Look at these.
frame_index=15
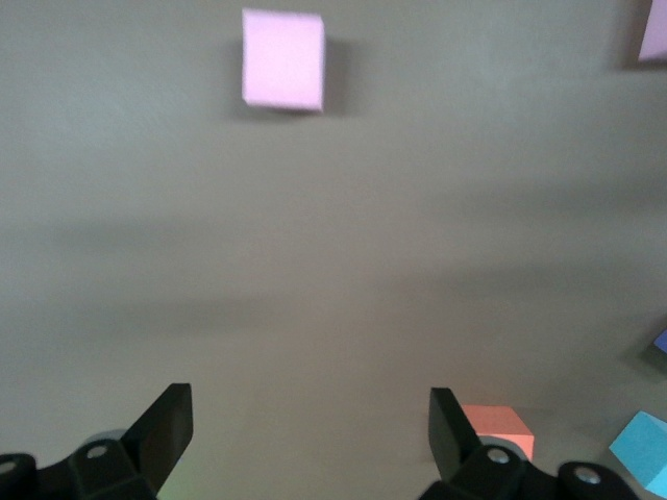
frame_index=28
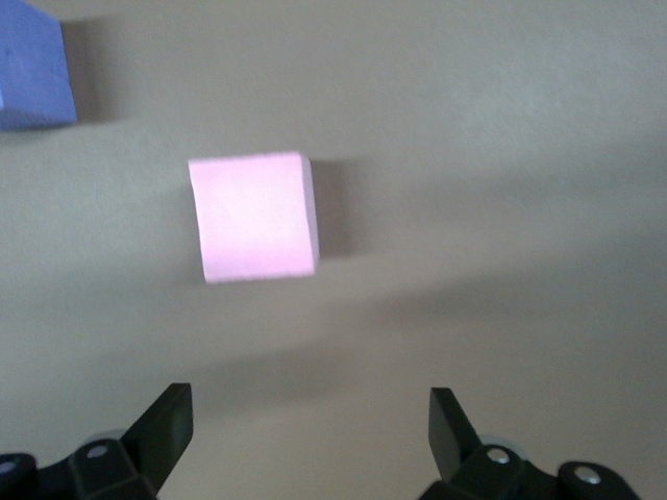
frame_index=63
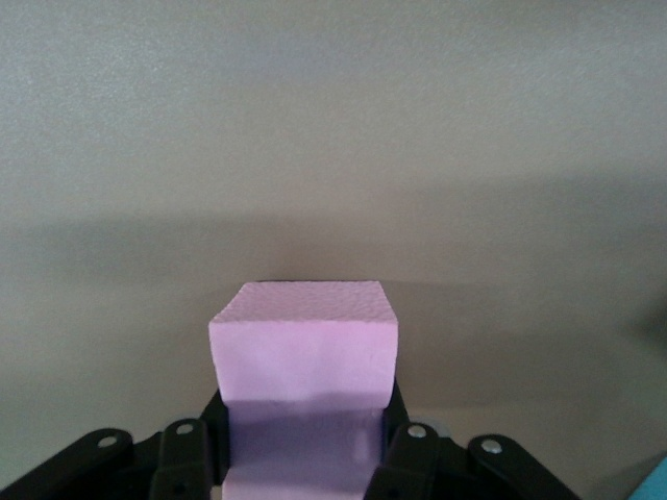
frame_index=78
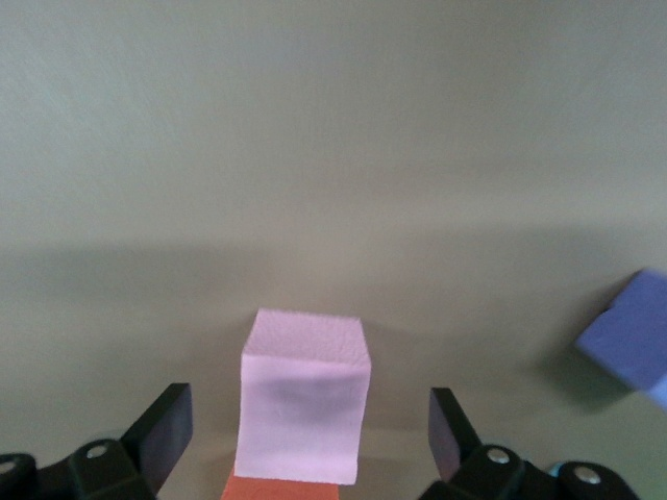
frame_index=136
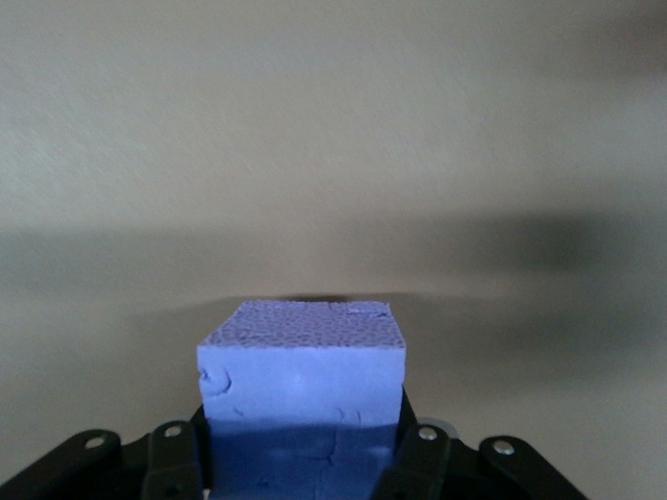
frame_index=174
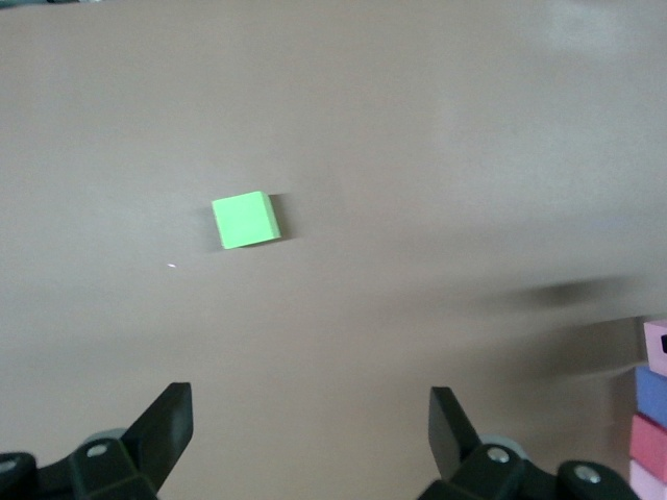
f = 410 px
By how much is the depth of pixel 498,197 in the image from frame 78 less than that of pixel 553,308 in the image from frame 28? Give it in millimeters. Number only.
57
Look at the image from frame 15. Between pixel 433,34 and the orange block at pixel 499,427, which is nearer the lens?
pixel 433,34
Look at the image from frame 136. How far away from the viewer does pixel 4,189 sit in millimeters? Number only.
176
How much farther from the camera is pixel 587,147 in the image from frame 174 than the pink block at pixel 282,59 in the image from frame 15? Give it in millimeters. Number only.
225
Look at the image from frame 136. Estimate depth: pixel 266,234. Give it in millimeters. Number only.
190
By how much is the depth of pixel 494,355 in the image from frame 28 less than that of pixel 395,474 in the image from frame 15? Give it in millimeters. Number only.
198
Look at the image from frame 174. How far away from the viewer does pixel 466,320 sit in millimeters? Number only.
548
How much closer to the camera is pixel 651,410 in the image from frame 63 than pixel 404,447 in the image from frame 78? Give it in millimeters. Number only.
57
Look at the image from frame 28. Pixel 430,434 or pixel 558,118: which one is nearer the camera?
pixel 430,434
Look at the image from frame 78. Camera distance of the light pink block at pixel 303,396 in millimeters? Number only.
173
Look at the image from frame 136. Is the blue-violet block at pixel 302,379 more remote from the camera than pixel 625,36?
No
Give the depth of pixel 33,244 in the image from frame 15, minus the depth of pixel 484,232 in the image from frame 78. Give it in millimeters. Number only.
182
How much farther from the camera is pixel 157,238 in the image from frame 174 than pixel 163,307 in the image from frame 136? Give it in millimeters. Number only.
348
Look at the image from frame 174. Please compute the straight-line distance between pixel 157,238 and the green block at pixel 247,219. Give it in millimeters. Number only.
150
